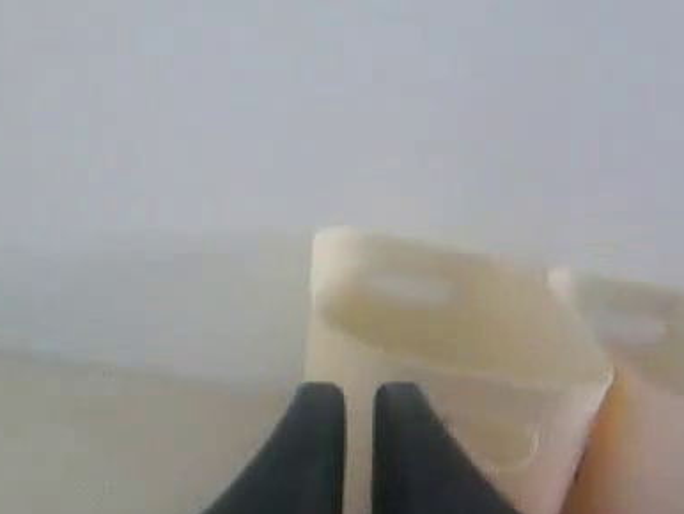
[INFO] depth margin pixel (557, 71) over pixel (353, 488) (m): 0.17
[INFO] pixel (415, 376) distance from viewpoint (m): 0.45
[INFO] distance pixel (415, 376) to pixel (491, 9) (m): 0.31
